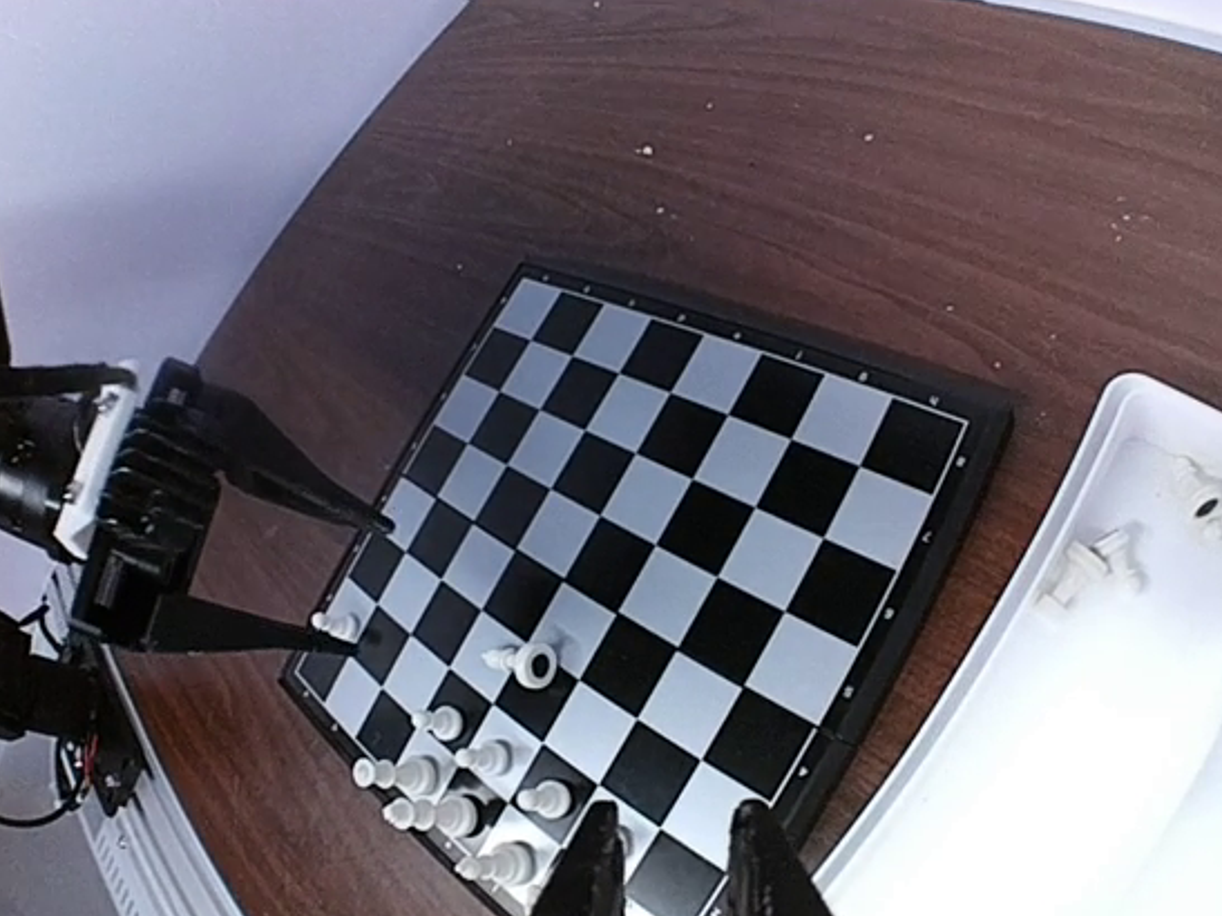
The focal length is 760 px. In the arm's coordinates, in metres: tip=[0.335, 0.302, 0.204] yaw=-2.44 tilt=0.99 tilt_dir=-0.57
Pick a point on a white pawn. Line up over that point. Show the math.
White pawn: pixel (550, 798)
Spot straight below the gripper: (874, 814)
Offset right in the picture ≈ -0.131 m
Offset up in the picture ≈ 0.010 m
Picture right, in the arm's axes = (cos(yaw), sin(yaw)) = (cos(-2.44), sin(-2.44)) = (-0.764, -0.645)
Picture up, in the arm's axes = (-sin(yaw), cos(yaw)) = (0.645, -0.764)
Move = offset right × picture right + offset up × picture up = -0.131 × (-0.764, -0.645) + 0.010 × (0.645, -0.764) = (0.107, 0.077) m
New position = tip + move = (0.335, 0.302) + (0.107, 0.077) = (0.442, 0.379) m
Length of the move = √(0.107² + 0.077²) = 0.132 m
Lined up to begin with (within 0.02 m)? 0.132 ≥ 0.02, so no
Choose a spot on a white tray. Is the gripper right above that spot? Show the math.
White tray: pixel (1127, 792)
Spot straight below the gripper: (874, 814)
Offset right in the picture ≈ 0.085 m
Offset up in the picture ≈ -0.006 m (as if seen from straight overhead; perspective puts the point's pixel above the landing spot)
Picture right, in the arm's axes = (cos(yaw), sin(yaw)) = (cos(-2.44), sin(-2.44)) = (-0.764, -0.645)
Picture up, in the arm's axes = (-sin(yaw), cos(yaw)) = (0.645, -0.764)
Move = offset right × picture right + offset up × picture up = 0.085 × (-0.764, -0.645) + (-0.006) × (0.645, -0.764) = (-0.069, -0.050) m
New position = tip + move = (0.335, 0.302) + (-0.069, -0.050) = (0.266, 0.252) m
Length of the move = √((-0.069)² + (-0.050)²) = 0.085 m
Lined up (within 0.02 m)? 0.085 ≥ 0.02, so no
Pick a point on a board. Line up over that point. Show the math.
Board: pixel (709, 503)
Spot straight below the gripper: (874, 814)
Offset right in the picture ≈ -0.060 m
Offset up in the picture ≈ 0.127 m
Picture right, in the arm's axes = (cos(yaw), sin(yaw)) = (cos(-2.44), sin(-2.44)) = (-0.764, -0.645)
Picture up, in the arm's axes = (-sin(yaw), cos(yaw)) = (0.645, -0.764)
Move = offset right × picture right + offset up × picture up = -0.060 × (-0.764, -0.645) + 0.127 × (0.645, -0.764) = (0.128, -0.058) m
New position = tip + move = (0.335, 0.302) + (0.128, -0.058) = (0.463, 0.244) m
Length of the move = √(0.128² + (-0.058)²) = 0.141 m
Lined up to begin with (within 0.02 m)? 0.141 ≥ 0.02, so no
